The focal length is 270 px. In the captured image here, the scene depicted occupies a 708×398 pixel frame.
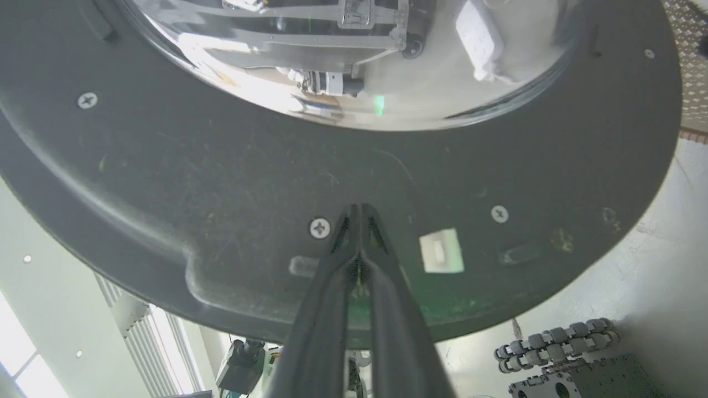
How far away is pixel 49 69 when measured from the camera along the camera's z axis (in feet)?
0.40
